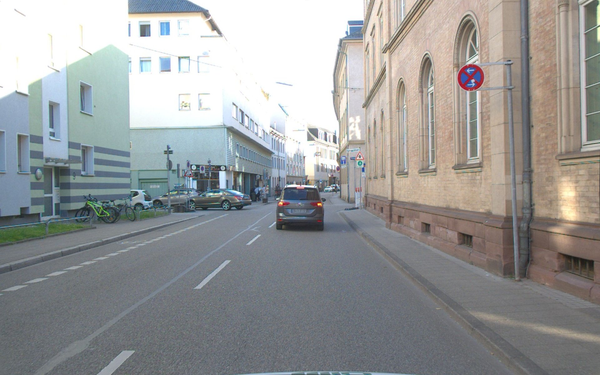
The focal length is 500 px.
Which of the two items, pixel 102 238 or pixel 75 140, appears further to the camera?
pixel 75 140

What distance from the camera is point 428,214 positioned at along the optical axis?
12.8m

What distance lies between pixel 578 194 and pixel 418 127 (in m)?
7.31

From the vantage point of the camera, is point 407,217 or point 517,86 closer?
point 517,86

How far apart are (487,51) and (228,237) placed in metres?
9.26

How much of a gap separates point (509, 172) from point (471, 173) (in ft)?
5.95

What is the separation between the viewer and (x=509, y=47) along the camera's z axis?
26.6ft

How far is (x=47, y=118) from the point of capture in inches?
788

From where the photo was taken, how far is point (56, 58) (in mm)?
20755

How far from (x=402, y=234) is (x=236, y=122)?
35.5 m

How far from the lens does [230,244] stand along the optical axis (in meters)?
13.5

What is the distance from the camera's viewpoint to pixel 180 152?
4241 cm

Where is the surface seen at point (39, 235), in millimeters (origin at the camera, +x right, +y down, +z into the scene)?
(-7972, 1472, 15170)

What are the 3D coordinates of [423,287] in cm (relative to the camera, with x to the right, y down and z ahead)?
(187, 156, 796)

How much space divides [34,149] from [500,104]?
55.7 feet

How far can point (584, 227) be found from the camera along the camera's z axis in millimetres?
6631

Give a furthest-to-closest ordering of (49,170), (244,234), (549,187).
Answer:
(49,170)
(244,234)
(549,187)

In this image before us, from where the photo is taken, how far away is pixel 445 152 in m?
11.5

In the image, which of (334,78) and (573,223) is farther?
(334,78)

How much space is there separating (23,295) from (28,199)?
12.3 m

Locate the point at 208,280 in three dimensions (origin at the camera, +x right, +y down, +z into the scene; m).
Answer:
(-1.60, 1.52, 8.38)

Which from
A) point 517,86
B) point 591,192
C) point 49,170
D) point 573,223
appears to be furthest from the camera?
point 49,170

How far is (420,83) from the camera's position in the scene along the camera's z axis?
1360cm
